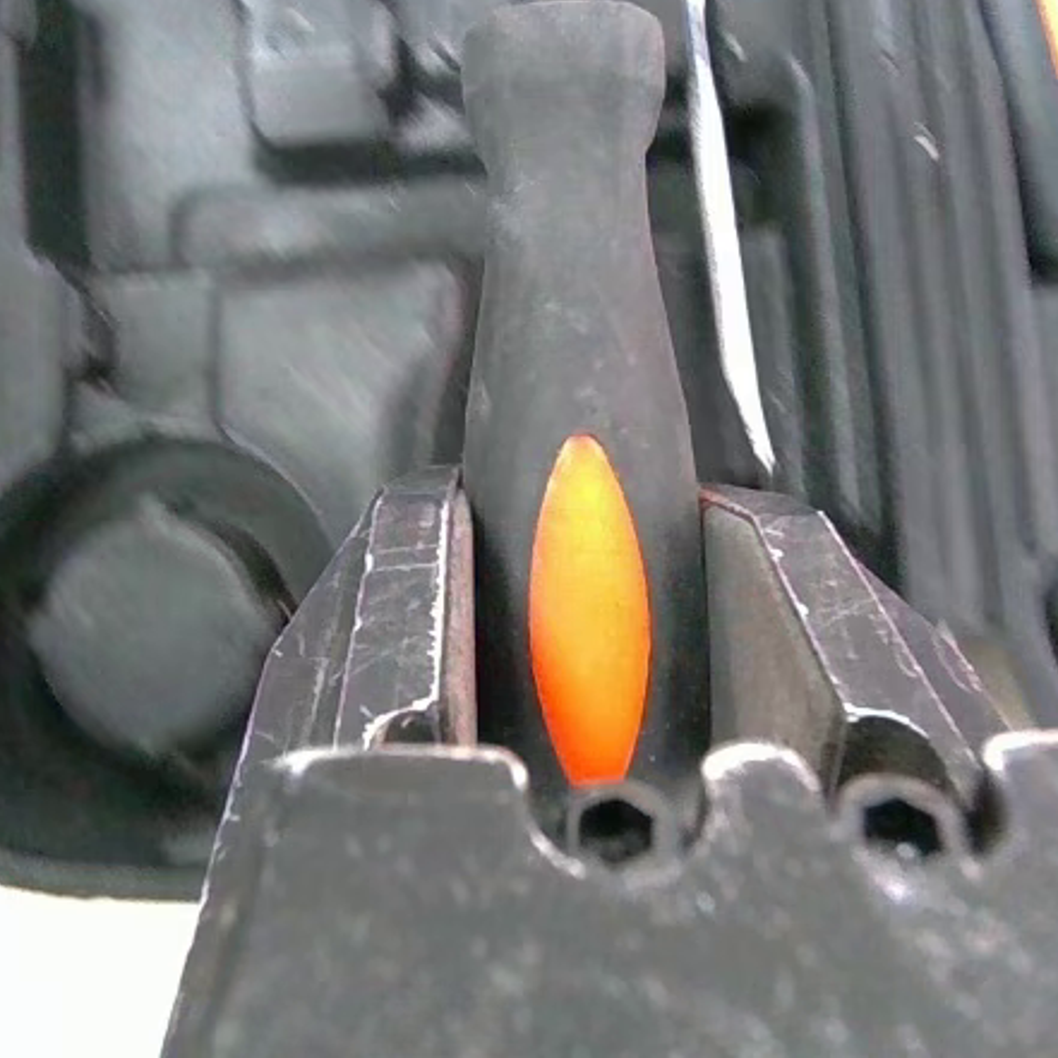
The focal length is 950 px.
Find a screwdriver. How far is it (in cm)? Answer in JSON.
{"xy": [579, 452], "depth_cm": 8.6}
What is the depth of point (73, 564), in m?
0.129
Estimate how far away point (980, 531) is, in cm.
12.1
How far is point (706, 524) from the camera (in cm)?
9.1
